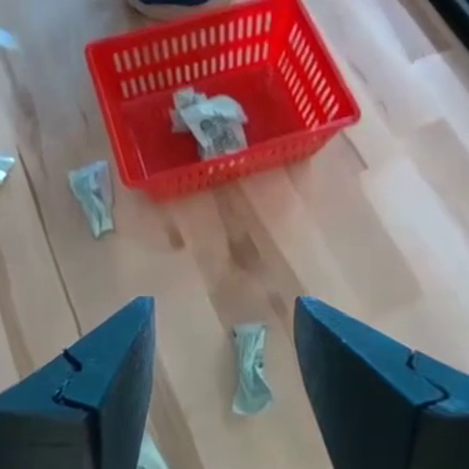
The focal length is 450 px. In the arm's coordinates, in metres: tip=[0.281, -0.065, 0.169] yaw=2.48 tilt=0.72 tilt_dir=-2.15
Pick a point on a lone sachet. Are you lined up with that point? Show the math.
Lone sachet: pixel (251, 369)
Where the gripper would land if it went straight down: (228, 375)
Offset right in the picture ~ 0.014 m
Offset up in the picture ~ 0.005 m
Picture right, in the arm's axes = (cos(yaw), sin(yaw)) = (cos(2.48), sin(2.48)) = (-0.789, 0.614)
Picture up, in the arm's axes = (-sin(yaw), cos(yaw)) = (-0.614, -0.789)
Move = offset right * picture right + offset up * picture up = 0.014 * (-0.789, 0.614) + 0.005 * (-0.614, -0.789) = (-0.014, 0.005) m
Goal = tip + move = (0.281, -0.065) + (-0.014, 0.005) = (0.267, -0.060) m
Distance to move = sqrt((-0.014)**2 + 0.005**2) = 0.015 m
Lined up (within 0.02 m)? 0.015 < 0.02, so yes
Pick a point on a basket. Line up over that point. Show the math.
Basket: pixel (222, 82)
Where the gripper would land if it went straight down: (228, 375)
Offset right in the picture ~ 0.000 m
Offset up in the picture ~ 0.218 m
Picture right, in the arm's axes = (cos(yaw), sin(yaw)) = (cos(2.48), sin(2.48)) = (-0.789, 0.614)
Picture up, in the arm's axes = (-sin(yaw), cos(yaw)) = (-0.614, -0.789)
Move = offset right * picture right + offset up * picture up = 0.000 * (-0.789, 0.614) + 0.218 * (-0.614, -0.789) = (-0.134, -0.172) m
Goal = tip + move = (0.281, -0.065) + (-0.134, -0.172) = (0.147, -0.237) m
Distance to move = sqrt((-0.134)**2 + (-0.172)**2) = 0.218 m
Lined up before the move (within 0.02 m)? 0.218 >= 0.02, so no
